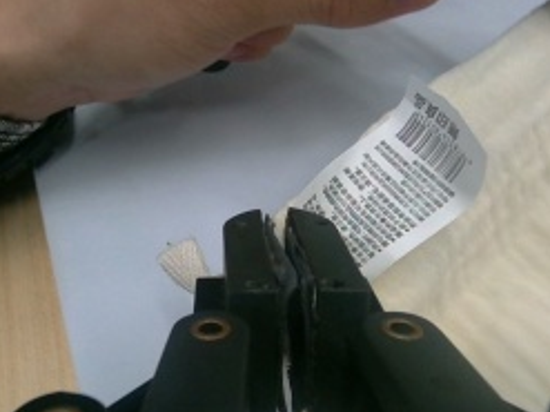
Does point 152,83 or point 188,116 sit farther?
point 188,116

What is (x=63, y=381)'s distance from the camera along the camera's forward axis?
154 mm

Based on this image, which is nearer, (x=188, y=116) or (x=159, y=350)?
(x=159, y=350)

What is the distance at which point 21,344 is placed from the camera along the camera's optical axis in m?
0.17

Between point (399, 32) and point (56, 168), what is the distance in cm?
16.1

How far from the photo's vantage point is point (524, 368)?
12.5 cm

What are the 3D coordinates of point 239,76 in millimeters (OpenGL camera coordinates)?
(-17, 58, -219)

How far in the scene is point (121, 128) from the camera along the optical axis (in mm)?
217

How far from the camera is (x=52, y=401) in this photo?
57 mm

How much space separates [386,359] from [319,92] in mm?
153

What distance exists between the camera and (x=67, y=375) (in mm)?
154

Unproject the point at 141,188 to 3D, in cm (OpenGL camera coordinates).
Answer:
(-5.4, 0.7, -19.3)

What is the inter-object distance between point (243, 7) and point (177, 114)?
8.8cm

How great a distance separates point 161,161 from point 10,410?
107 millimetres

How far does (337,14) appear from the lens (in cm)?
13.4

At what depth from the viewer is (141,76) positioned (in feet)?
0.51

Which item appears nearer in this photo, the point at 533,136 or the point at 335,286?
the point at 335,286

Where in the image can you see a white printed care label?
(390, 185)
